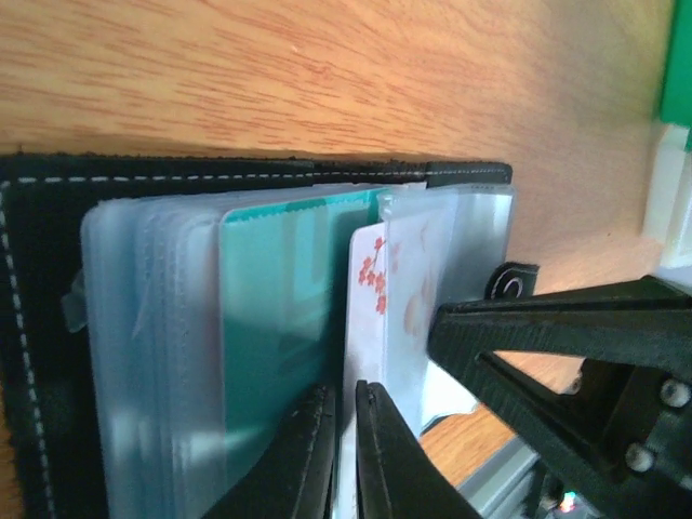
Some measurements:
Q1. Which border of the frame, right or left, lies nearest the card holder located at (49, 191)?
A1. Left

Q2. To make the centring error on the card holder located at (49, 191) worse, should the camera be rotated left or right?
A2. Right

